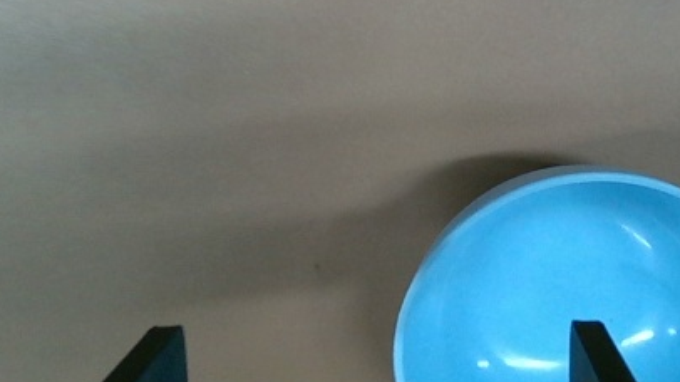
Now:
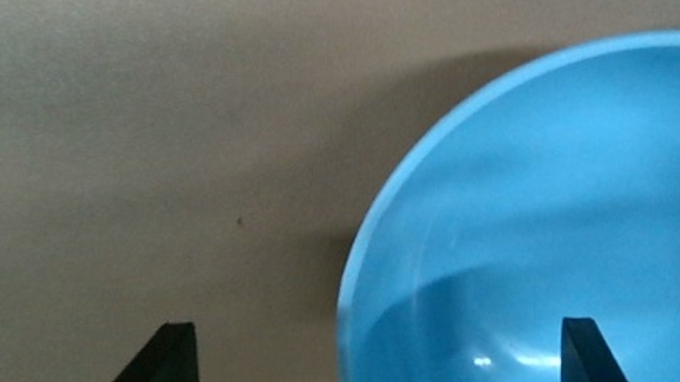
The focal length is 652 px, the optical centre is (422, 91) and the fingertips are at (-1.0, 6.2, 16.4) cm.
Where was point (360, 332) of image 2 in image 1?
[407, 344]
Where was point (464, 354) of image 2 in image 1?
[471, 358]
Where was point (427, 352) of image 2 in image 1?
[449, 357]
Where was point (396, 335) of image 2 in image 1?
[431, 345]
